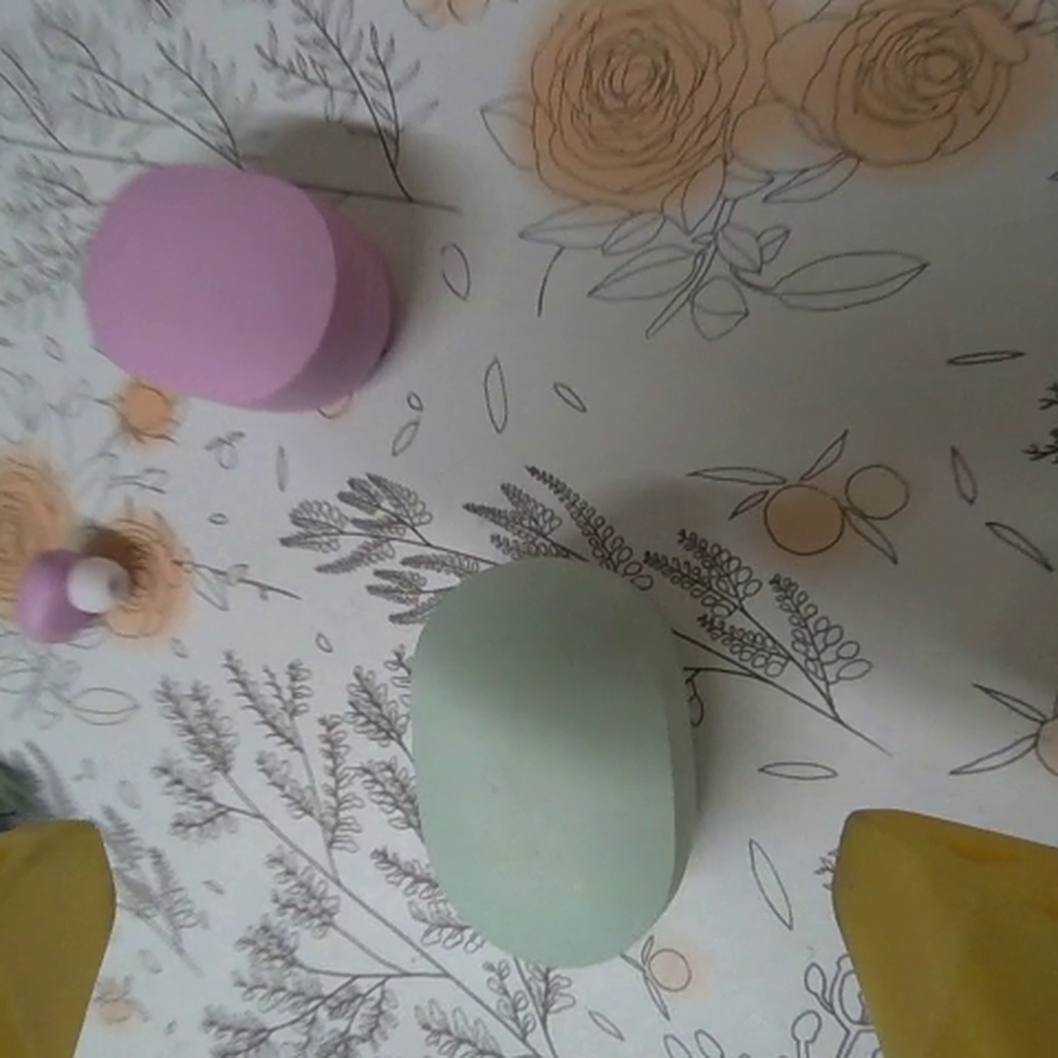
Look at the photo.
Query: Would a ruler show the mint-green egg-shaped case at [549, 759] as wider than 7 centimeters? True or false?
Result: false
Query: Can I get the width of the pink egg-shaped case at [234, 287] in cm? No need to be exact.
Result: 4 centimeters
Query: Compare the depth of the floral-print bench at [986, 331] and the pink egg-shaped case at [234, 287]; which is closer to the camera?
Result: the floral-print bench
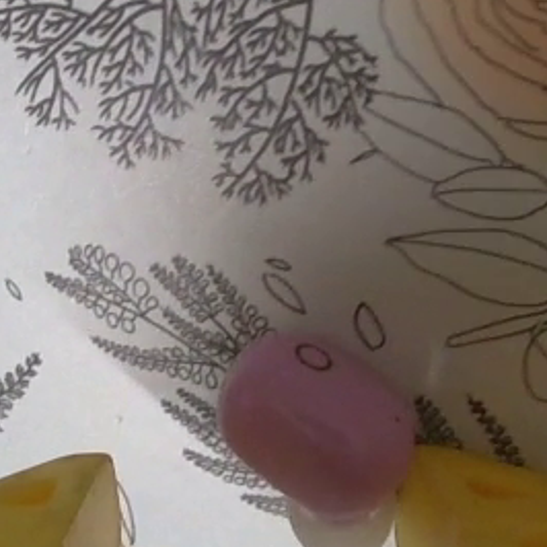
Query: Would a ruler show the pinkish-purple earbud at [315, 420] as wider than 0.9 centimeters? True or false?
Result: true
